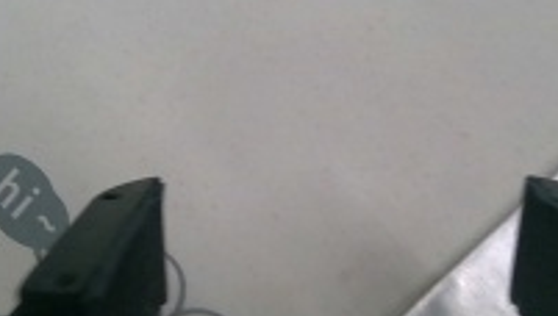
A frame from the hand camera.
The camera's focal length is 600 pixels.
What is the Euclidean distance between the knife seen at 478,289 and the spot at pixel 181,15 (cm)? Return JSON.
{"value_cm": 11.0}
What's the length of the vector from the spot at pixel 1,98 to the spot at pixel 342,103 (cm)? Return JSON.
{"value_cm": 9.7}
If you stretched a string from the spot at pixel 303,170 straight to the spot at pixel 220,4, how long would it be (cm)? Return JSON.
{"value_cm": 5.4}
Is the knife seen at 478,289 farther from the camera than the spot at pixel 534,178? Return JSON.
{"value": true}
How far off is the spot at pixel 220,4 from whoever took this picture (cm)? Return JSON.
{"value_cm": 17.4}
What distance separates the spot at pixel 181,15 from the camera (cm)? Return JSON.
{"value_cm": 17.4}
